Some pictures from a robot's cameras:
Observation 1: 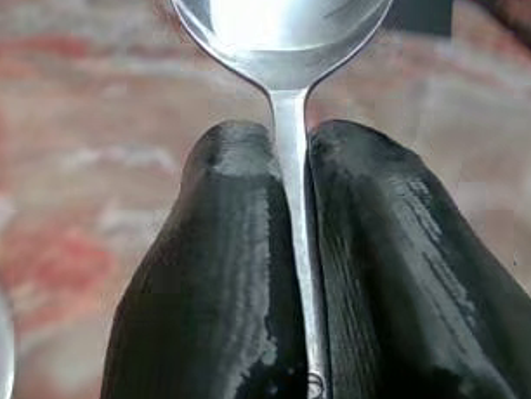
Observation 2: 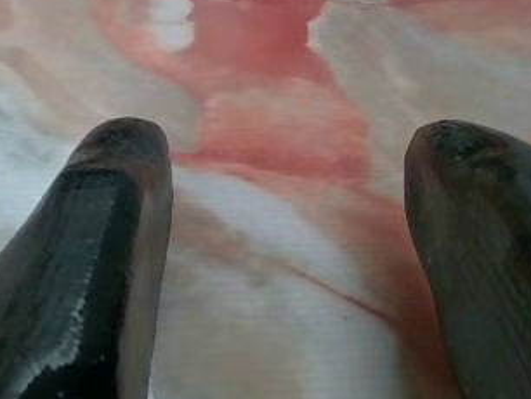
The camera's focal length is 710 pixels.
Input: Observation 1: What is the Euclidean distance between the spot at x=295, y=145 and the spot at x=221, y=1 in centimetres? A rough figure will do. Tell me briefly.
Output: roughly 3 centimetres
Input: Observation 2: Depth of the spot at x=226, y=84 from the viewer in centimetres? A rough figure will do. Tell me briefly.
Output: Its depth is about 14 centimetres.
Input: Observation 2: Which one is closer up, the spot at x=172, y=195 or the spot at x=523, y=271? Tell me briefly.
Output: The spot at x=523, y=271 is closer to the camera.
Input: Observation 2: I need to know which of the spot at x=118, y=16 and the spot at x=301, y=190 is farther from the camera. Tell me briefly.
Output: I think the spot at x=118, y=16.
